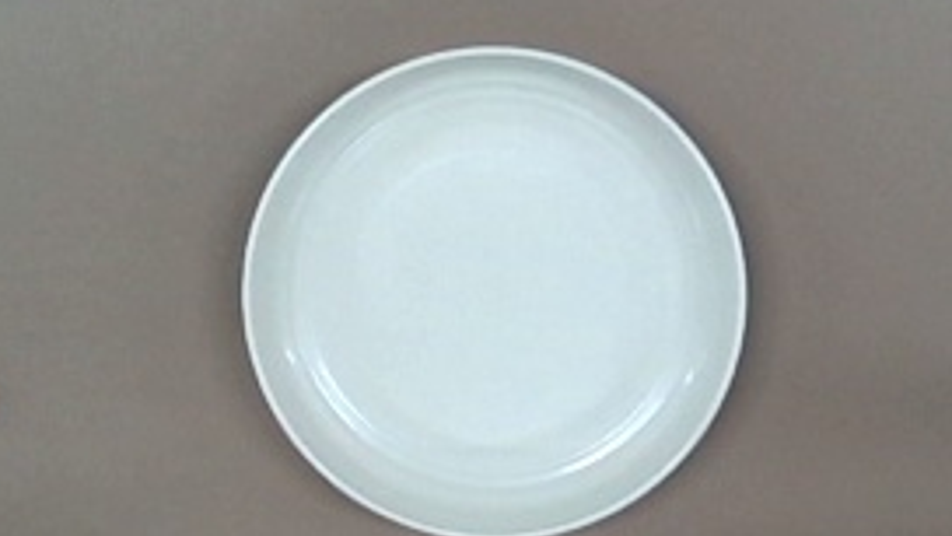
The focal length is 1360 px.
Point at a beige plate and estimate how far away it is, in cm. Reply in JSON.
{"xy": [498, 292], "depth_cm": 55.5}
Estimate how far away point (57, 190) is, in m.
0.55
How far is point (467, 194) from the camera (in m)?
0.55
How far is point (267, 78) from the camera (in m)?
0.54
